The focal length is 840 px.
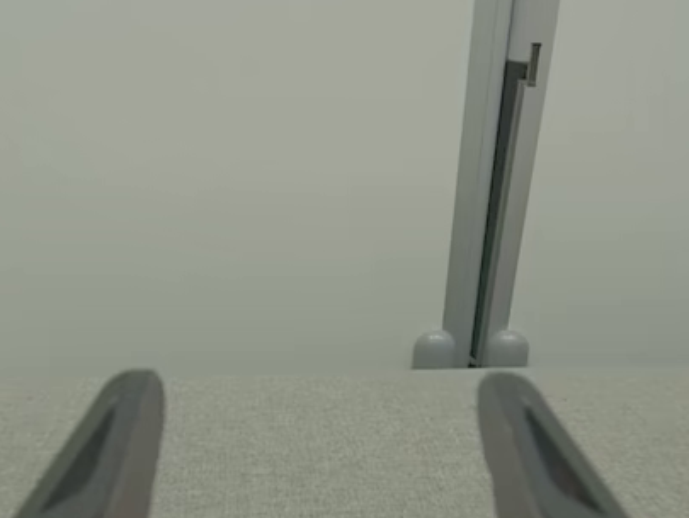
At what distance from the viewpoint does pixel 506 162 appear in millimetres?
750

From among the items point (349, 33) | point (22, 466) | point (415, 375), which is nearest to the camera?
point (22, 466)

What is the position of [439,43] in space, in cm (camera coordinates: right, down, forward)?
(7.8, -17.6, 69.7)

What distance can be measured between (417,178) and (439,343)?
6.42 inches

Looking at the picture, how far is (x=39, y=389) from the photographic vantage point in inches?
18.25

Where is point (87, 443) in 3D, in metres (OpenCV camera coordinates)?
(-0.027, 0.019, 0.086)

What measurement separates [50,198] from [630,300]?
54.1 centimetres

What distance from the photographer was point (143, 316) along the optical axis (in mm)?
768

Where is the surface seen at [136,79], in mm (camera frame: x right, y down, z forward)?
(-168, -147, 693)

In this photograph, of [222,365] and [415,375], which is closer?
[415,375]

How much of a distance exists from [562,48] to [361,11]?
0.559ft

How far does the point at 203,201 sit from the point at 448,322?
0.839 feet

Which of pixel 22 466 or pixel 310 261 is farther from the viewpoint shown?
pixel 310 261

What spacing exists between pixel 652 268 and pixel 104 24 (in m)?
0.53

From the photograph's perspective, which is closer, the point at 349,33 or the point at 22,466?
the point at 22,466

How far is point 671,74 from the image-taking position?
2.356 ft

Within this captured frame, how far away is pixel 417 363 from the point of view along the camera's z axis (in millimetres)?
804

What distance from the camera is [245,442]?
1.321 feet

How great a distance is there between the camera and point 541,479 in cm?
8.3

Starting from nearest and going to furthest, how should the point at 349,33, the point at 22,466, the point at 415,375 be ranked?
the point at 22,466, the point at 415,375, the point at 349,33

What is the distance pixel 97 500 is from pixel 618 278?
2.508 feet

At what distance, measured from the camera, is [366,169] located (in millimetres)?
730

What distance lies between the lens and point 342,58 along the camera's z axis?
2.283ft
